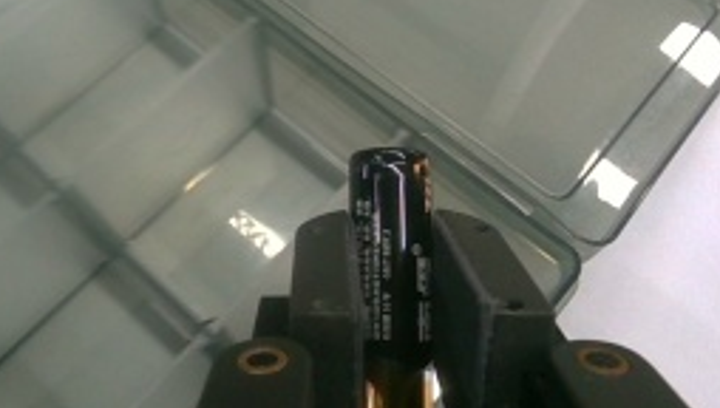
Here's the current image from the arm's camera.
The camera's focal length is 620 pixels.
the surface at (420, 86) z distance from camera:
20 centimeters
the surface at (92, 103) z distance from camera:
19 centimeters
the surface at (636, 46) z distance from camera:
21 centimeters
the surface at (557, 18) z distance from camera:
21 centimeters
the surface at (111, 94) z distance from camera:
19 centimeters
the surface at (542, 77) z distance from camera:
20 centimeters
